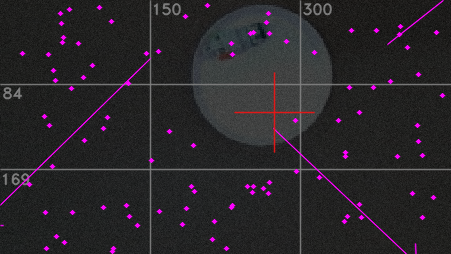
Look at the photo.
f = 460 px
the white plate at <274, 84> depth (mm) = 622
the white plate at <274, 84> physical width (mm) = 185
